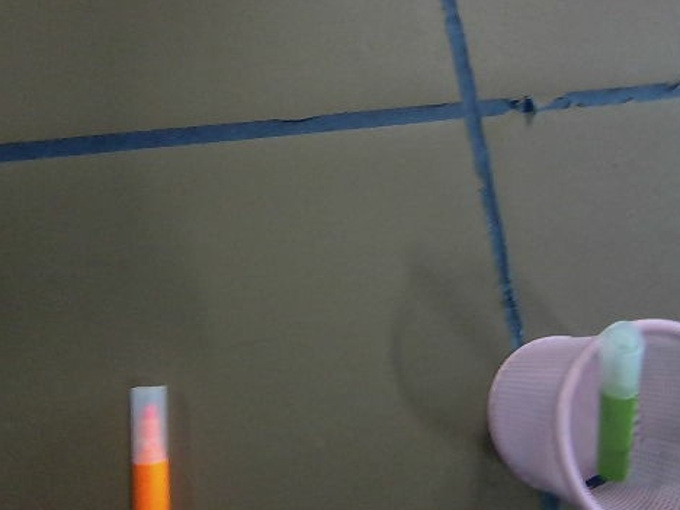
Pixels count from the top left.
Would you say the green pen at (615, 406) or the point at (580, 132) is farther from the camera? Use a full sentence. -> Comparing how far the green pen at (615, 406) and the point at (580, 132) are from the camera, the farther is the point at (580, 132).
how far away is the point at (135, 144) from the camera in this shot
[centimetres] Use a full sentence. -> Seen from the camera, the point at (135, 144) lies at a depth of 36 centimetres.
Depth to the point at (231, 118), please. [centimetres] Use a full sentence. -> Looking through the camera, the point at (231, 118) is about 37 centimetres away.
